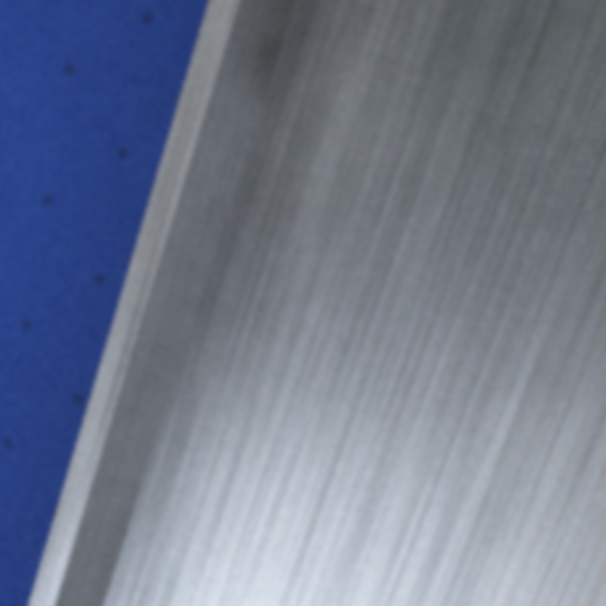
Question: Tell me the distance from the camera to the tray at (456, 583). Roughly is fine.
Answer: 16 cm

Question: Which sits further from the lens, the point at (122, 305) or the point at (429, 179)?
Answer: The point at (429, 179)

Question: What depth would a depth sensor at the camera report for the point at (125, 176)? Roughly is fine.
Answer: 16 cm

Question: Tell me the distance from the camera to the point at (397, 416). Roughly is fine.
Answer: 16 cm

